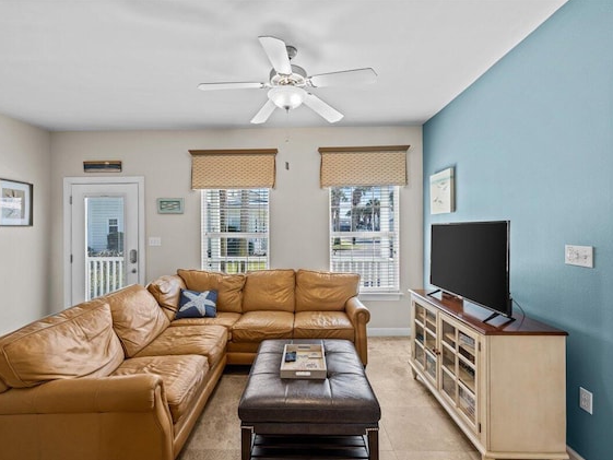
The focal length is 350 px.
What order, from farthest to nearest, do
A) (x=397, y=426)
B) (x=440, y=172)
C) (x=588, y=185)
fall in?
(x=440, y=172), (x=397, y=426), (x=588, y=185)

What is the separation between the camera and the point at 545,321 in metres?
2.22

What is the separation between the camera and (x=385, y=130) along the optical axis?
4363mm

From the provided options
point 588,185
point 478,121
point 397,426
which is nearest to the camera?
point 588,185

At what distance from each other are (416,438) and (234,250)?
9.49 ft

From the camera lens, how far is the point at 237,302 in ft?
12.6

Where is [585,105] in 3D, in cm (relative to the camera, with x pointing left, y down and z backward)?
(-150, -67, -193)

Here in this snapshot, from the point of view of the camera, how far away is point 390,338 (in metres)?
4.35

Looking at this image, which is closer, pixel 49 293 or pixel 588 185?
pixel 588 185

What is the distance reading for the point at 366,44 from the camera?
2.42 m

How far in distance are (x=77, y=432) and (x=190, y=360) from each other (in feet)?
2.58

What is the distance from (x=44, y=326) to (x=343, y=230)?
127 inches

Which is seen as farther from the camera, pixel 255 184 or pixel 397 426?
pixel 255 184

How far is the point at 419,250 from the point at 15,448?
402 centimetres

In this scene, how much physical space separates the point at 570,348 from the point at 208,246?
3675 mm

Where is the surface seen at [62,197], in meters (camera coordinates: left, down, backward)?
(3.12, -0.42, -4.32)

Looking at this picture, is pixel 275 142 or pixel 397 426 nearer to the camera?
pixel 397 426

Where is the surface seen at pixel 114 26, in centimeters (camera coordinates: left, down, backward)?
(121, -128, -214)

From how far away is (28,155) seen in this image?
3980 mm

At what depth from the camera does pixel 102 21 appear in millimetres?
2075

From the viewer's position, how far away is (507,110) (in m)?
2.63

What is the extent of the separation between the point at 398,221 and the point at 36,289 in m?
4.52

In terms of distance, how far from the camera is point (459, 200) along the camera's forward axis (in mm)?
3455
